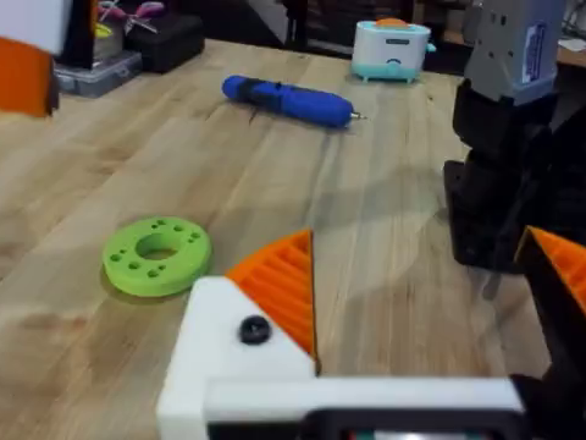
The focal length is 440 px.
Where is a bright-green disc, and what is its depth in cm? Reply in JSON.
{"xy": [159, 249], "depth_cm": 40.4}
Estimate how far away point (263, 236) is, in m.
0.437
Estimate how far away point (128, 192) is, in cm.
47.4
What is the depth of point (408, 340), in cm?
35.2
